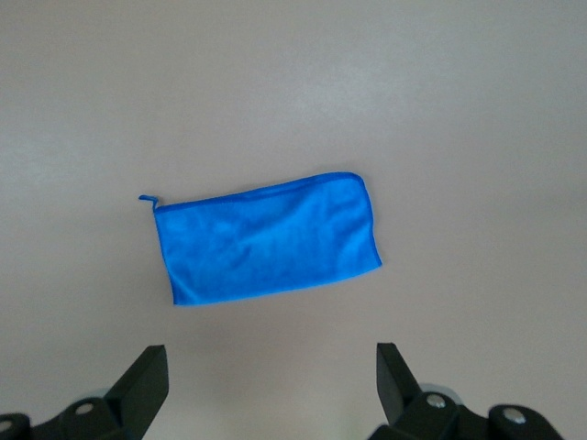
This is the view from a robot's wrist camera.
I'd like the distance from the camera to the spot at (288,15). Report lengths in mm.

423 millimeters

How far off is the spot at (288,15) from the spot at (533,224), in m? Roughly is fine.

0.42 meters

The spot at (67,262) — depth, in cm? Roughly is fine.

50 centimeters

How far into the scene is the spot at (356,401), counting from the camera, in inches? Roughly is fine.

21 inches

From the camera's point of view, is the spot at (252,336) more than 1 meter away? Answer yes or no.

no

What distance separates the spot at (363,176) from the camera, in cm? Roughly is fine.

47 centimeters

